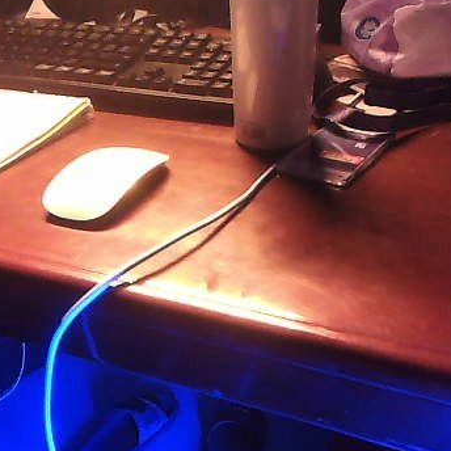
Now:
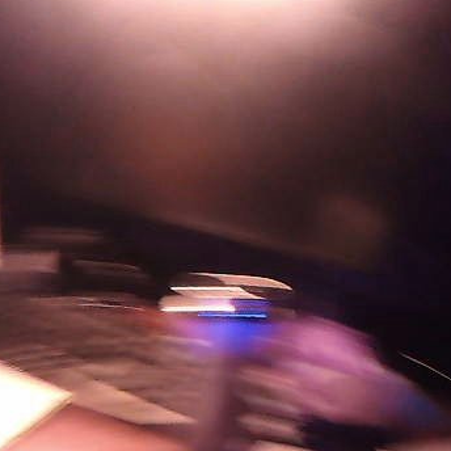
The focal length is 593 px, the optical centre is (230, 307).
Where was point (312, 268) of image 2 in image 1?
out of view
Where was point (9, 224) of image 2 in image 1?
out of view
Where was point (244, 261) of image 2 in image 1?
out of view
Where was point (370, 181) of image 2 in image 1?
out of view
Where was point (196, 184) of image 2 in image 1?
out of view
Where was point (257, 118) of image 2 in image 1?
out of view
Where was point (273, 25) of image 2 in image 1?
out of view
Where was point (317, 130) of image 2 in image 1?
out of view
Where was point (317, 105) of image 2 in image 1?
out of view
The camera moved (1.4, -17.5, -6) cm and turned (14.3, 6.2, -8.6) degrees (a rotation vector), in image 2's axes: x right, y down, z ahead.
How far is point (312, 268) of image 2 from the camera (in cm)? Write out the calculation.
In image 1: out of view, so can't triangulate
Depth by eye ≈ 93.0 cm
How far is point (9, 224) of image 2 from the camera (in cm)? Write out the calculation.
In image 1: out of view, so can't triangulate
Depth by eye ≈ 94.3 cm
